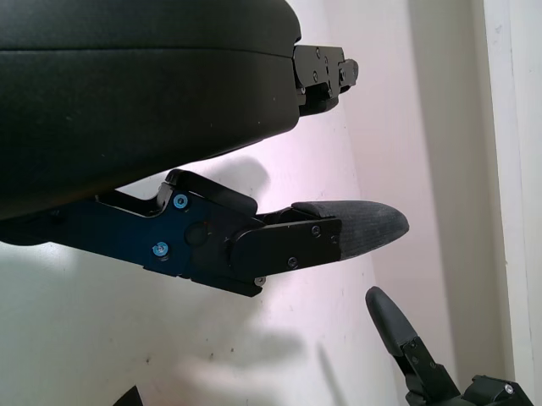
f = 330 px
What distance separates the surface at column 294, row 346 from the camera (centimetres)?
32.7
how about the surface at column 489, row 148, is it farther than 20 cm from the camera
yes
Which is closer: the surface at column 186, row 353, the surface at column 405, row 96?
surface at column 186, row 353
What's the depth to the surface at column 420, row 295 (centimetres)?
53.0
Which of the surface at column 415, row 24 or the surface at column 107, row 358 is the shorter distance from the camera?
surface at column 107, row 358
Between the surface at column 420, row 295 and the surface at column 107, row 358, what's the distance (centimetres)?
49.2
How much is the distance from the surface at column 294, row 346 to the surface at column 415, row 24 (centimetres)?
41.2
